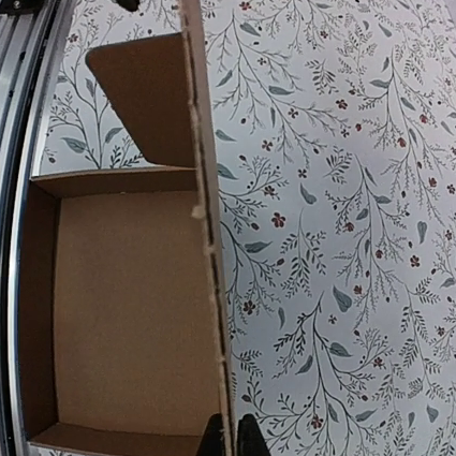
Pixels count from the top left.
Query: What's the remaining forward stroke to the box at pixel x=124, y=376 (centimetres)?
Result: 19.6 cm
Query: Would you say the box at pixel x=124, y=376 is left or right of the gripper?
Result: left
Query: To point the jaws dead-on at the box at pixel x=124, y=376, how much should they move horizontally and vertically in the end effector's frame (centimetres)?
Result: 10.5 cm left / 18.4 cm down
